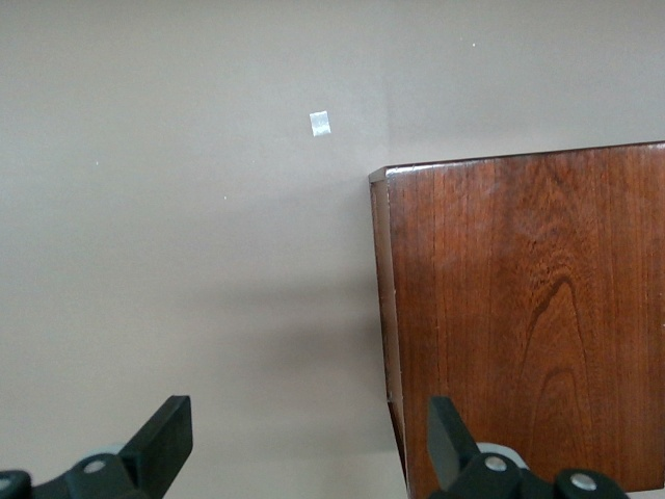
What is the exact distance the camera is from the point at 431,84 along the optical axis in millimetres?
537

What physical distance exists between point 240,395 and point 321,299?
0.19 meters

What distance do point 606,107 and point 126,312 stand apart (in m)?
0.73

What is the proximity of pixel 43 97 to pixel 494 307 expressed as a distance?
2.041 ft

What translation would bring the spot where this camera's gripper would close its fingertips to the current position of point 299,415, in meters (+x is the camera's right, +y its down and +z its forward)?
(-0.044, 0.183, 0.446)

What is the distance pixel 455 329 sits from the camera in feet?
1.22

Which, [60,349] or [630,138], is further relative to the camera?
[60,349]

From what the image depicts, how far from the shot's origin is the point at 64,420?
0.61 metres

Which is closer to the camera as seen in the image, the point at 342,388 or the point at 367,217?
the point at 367,217

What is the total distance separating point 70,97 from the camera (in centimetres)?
53.7

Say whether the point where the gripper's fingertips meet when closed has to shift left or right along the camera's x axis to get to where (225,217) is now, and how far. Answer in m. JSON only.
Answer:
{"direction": "left", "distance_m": 0.143}

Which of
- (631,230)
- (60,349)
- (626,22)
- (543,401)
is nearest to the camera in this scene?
(631,230)

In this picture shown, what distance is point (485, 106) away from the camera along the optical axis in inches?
21.30

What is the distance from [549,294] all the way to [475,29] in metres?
0.37

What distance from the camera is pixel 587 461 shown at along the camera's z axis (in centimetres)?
39.5

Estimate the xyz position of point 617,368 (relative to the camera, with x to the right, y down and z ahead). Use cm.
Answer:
(26.8, 10.9, 38.0)

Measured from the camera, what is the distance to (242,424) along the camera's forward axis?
612 mm

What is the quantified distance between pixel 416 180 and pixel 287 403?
413 millimetres

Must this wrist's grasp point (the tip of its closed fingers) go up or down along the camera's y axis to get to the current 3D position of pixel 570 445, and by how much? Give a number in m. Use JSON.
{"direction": "down", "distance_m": 0.126}

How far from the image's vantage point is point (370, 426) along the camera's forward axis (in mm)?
612

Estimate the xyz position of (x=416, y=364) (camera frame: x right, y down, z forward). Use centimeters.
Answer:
(7.5, 10.3, 37.7)

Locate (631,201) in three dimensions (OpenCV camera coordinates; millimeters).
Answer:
(263, -47, 355)

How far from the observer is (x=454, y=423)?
126 millimetres

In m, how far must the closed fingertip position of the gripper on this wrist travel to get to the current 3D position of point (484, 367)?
0.27

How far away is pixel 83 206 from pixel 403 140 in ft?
1.49

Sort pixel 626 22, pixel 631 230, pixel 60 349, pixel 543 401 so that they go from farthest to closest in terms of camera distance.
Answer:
pixel 60 349
pixel 626 22
pixel 543 401
pixel 631 230

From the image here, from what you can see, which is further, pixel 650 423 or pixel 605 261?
pixel 650 423
